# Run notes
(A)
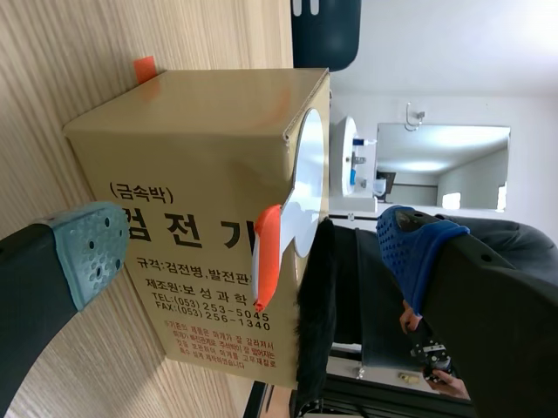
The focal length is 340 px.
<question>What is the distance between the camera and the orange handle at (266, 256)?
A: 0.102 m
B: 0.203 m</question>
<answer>A</answer>
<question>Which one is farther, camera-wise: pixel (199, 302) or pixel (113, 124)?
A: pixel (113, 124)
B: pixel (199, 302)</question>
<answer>B</answer>
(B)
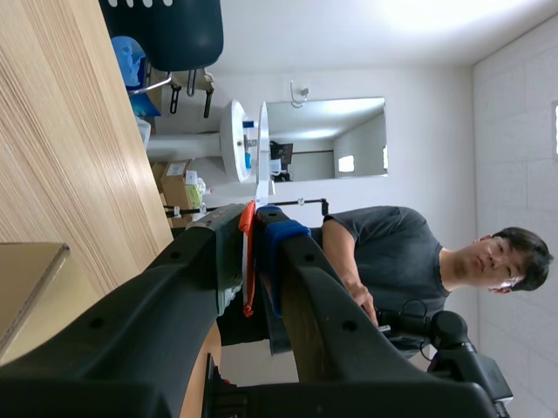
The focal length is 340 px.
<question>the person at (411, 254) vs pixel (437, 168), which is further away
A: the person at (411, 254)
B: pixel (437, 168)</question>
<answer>B</answer>
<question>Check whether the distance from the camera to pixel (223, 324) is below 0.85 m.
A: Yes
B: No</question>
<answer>B</answer>
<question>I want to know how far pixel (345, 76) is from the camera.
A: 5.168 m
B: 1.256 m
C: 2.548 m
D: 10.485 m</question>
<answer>C</answer>
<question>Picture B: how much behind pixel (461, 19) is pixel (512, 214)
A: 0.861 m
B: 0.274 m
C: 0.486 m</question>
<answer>C</answer>
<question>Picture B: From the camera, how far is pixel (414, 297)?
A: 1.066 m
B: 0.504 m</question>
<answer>A</answer>
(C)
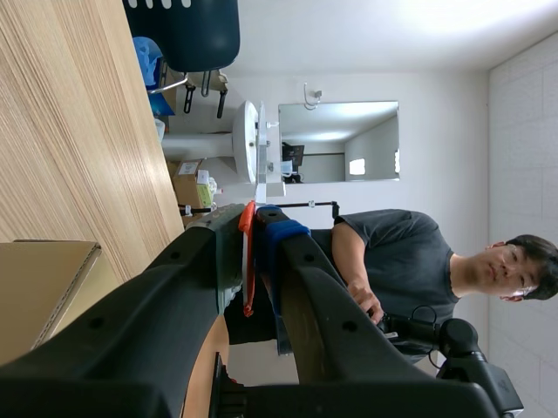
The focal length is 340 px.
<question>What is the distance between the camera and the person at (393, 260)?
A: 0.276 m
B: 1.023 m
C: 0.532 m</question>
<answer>B</answer>
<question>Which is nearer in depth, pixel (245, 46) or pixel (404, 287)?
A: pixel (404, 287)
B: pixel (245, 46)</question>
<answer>A</answer>
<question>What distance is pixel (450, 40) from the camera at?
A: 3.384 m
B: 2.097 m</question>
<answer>B</answer>
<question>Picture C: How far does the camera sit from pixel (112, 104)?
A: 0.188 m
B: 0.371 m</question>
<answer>B</answer>
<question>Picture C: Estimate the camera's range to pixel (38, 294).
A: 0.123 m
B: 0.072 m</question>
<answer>A</answer>
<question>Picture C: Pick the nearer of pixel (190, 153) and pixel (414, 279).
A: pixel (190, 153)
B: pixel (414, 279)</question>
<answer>B</answer>
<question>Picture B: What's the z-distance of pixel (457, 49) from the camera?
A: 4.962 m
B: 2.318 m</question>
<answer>B</answer>
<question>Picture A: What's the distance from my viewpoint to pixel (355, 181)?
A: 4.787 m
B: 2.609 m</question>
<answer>B</answer>
